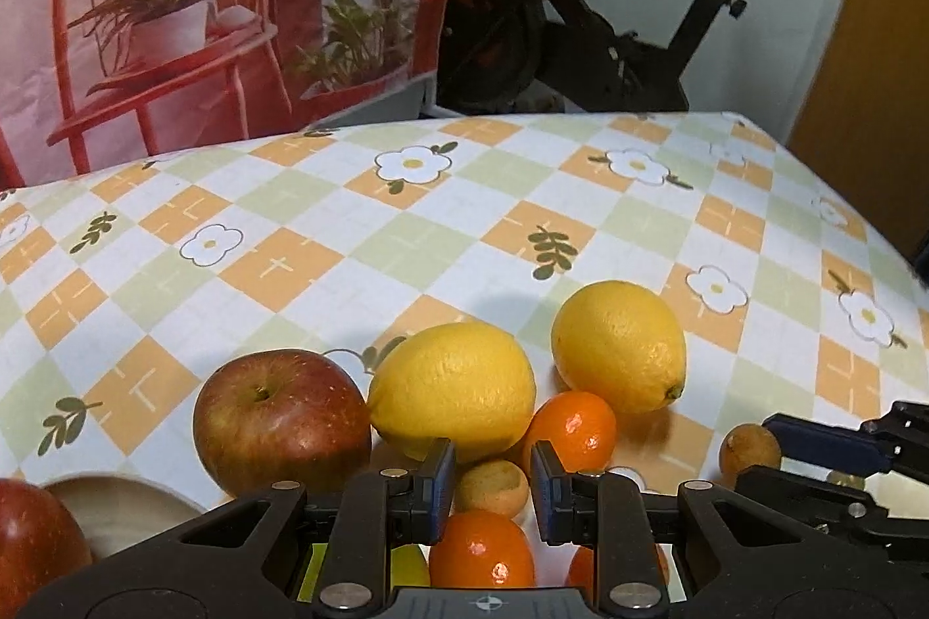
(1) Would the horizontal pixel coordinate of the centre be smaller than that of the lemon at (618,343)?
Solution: yes
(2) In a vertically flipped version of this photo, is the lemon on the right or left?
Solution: right
